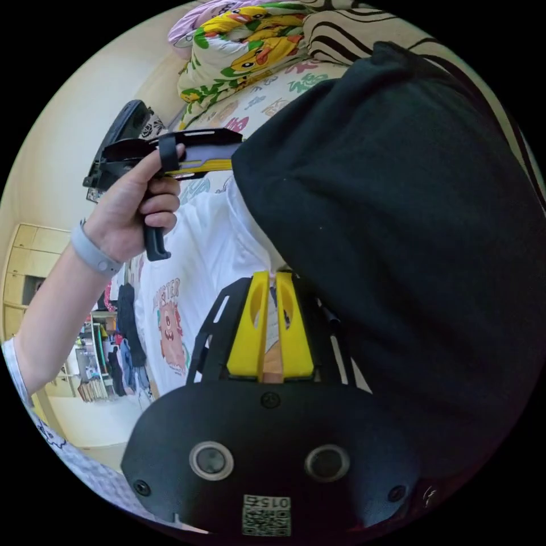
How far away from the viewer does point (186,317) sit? Maybe 31.6 cm.
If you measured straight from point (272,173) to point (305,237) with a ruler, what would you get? Best guess: 6.4 cm.
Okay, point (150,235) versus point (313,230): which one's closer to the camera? Looks like point (313,230).
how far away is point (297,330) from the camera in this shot Approximately 7.6 cm.
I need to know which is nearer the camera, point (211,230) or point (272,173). Point (272,173), I think.
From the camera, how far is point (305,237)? It's roughly 9.7 cm from the lens.
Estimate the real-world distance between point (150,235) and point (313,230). Somewhere around 17.7 cm.
